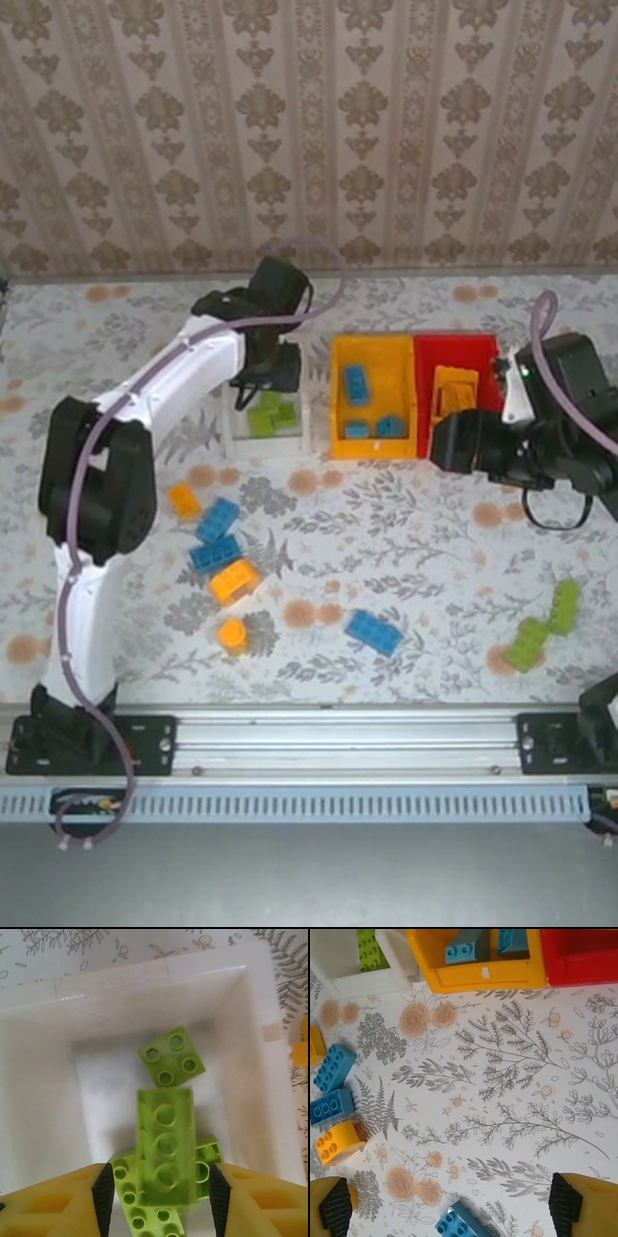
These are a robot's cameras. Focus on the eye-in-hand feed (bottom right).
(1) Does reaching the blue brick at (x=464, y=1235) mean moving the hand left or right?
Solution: Right.
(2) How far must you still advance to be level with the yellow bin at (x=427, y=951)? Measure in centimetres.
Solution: 26.0 cm.
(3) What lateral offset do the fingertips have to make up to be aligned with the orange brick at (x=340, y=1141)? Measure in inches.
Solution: 4.9 in to the left.
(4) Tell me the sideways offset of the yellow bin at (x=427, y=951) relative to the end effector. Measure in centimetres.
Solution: 1.7 cm to the left.
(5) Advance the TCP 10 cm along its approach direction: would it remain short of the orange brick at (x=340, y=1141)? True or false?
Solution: True.
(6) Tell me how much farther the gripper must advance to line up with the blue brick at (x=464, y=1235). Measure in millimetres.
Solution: 149 mm.
